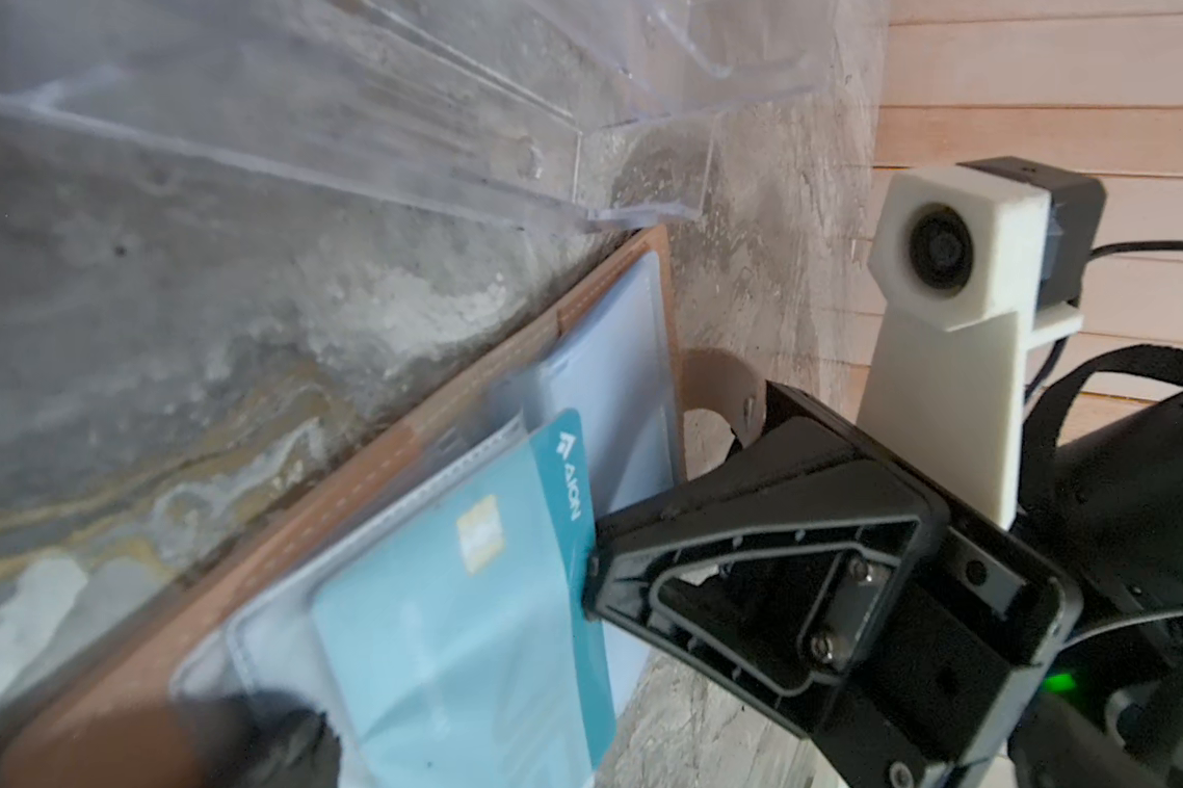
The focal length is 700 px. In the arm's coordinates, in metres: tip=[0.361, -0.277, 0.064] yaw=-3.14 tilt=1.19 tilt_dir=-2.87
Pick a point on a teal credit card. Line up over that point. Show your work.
Teal credit card: pixel (464, 647)
Going straight down, the gripper lands at: (422, 651)
Error right in the picture: about 0.009 m
Error up in the picture: about -0.005 m
Picture right, in the arm's axes = (cos(yaw), sin(yaw)) = (cos(-3.14), sin(-3.14)) = (-1.000, -0.002)
Picture up, in the arm's axes = (-sin(yaw), cos(yaw)) = (0.002, -1.000)
Move = error right * picture right + error up * picture up = 0.009 * (-1.000, -0.002) + (-0.005) * (0.002, -1.000) = (-0.009, 0.005) m
Target = tip + move = (0.361, -0.277) + (-0.009, 0.005) = (0.352, -0.272) m
Length of the move = sqrt((-0.009)^2 + 0.005^2) = 0.010 m
Lined up to begin with (within 0.02 m)? 0.010 < 0.02, so yes
